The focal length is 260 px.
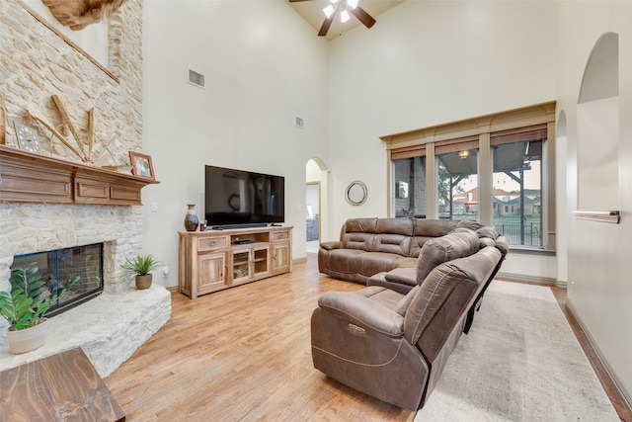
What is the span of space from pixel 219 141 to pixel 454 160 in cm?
437

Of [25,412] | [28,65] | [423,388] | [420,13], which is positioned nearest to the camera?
[25,412]

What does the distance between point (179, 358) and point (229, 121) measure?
142 inches

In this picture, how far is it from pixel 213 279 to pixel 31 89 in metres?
2.58

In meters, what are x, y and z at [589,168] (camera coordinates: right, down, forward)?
(2.68, -0.42, 2.55)

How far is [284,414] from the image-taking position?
148cm

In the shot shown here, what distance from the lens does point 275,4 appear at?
5.28 m

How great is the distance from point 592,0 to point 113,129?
4.65m

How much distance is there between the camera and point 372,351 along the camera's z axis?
1495 millimetres

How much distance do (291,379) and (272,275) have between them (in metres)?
2.76

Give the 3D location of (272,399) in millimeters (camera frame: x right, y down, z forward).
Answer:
(-271, 1162, 1602)

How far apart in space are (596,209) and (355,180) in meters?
4.14

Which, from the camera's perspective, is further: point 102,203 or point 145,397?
point 102,203

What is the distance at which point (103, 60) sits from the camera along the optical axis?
2857mm

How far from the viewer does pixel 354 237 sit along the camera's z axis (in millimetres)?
4934

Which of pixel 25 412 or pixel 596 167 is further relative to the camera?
pixel 596 167

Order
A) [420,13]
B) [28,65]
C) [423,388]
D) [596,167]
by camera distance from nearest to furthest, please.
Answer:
[423,388] < [28,65] < [596,167] < [420,13]

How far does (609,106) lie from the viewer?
2459 mm

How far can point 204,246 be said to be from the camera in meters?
3.49

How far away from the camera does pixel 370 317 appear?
1.49 m

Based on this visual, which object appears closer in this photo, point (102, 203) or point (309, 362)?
point (309, 362)

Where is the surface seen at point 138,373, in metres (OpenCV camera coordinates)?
(-1.27, 1.16, 1.86)

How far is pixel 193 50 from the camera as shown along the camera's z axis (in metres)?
3.95
